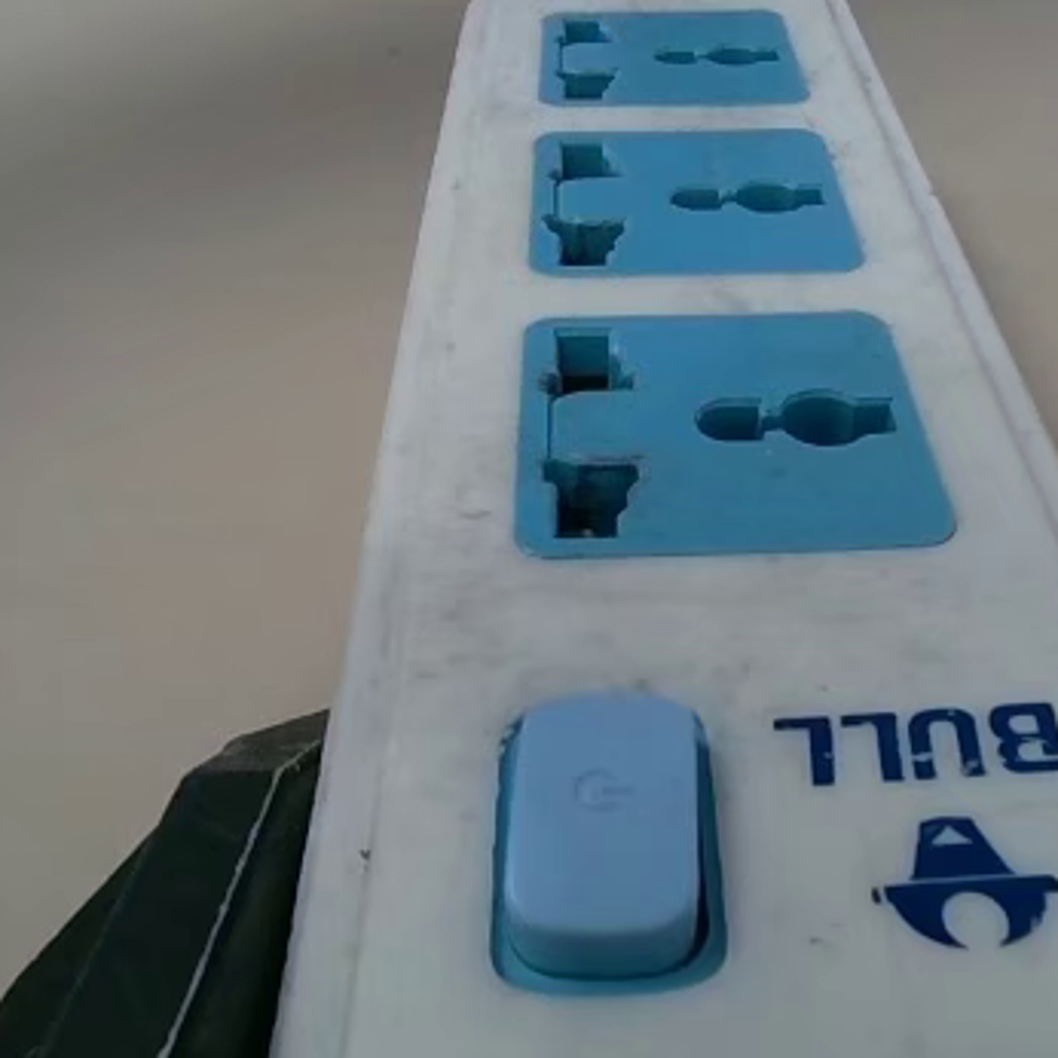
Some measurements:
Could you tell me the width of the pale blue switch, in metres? approx. 0.011m
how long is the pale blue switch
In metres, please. approx. 0.017m
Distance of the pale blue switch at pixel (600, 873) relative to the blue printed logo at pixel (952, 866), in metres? approx. 0.020m
